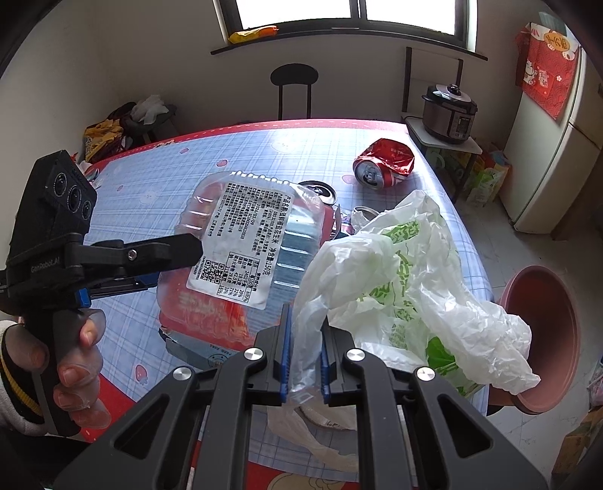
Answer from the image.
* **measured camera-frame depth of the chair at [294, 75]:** 87 cm.
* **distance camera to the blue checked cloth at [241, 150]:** 47 cm.
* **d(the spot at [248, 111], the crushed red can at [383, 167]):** 124 cm.
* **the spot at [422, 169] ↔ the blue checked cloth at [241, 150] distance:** 37 cm.
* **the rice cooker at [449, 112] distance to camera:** 75 cm.
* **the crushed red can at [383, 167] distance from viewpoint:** 30 cm.
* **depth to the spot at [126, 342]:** 25 cm.
